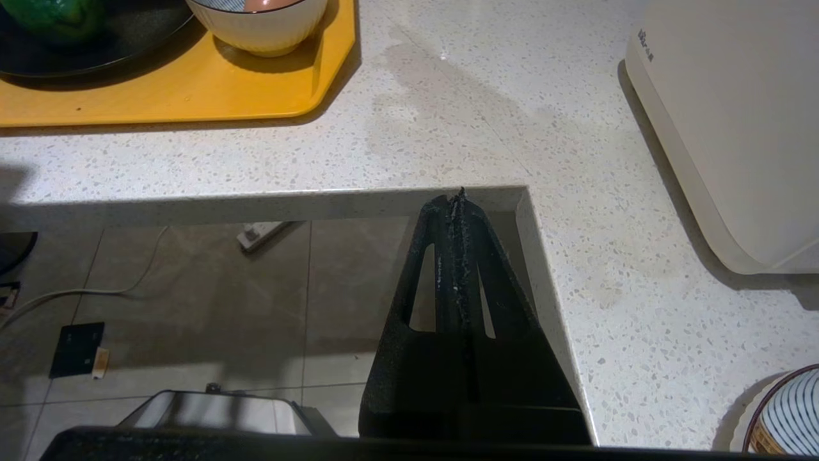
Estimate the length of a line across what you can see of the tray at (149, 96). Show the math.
True size ≈ 25.0 cm
Edge pixels: (29, 125), (351, 48)
Size in the image = √((351 − 29)² + (125 − 48)²) = 331 px
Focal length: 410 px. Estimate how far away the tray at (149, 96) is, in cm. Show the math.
Depth = focal length × true size ÷ size in the image = 410 × 25.0 ÷ 331 = 31.0 cm
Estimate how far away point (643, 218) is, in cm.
29.4
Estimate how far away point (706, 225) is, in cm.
26.8
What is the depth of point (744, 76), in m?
0.23
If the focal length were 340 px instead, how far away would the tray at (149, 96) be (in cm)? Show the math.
Depth = focal length × true size ÷ size in the image = 340 × 25.0 ÷ 331 = 25.7 cm
